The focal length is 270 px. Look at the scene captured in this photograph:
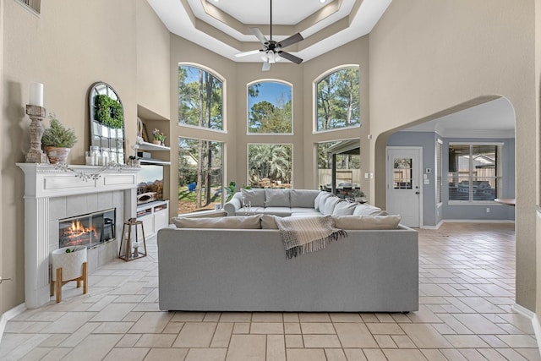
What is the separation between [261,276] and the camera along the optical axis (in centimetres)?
243

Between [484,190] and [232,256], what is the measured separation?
8.07 meters

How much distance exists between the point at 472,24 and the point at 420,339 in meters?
3.20

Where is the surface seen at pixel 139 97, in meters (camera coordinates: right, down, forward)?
(-2.38, -1.51, 4.94)

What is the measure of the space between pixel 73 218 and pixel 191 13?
4784mm

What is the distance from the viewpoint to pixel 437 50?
3.59 metres

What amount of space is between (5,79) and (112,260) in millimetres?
2568

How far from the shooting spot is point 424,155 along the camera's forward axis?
21.4 feet

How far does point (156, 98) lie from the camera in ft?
18.4

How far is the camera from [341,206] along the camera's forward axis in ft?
12.6

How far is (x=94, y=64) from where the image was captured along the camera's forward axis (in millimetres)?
3469

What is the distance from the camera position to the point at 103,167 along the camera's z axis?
3.43m

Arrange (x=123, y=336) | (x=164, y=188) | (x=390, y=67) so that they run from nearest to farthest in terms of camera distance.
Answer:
(x=123, y=336)
(x=390, y=67)
(x=164, y=188)

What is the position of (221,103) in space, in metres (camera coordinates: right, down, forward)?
(-1.35, -2.13, 7.51)

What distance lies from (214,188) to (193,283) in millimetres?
5043

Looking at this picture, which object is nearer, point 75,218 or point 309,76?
point 75,218

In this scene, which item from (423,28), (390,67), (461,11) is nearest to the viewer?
(461,11)

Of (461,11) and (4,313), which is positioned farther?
(461,11)

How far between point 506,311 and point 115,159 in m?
4.85

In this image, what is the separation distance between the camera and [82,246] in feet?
9.91

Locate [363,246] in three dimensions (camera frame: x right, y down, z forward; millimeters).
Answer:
(834, 589, 2416)

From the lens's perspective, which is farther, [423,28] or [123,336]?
[423,28]

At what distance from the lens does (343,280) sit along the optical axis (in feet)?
7.96
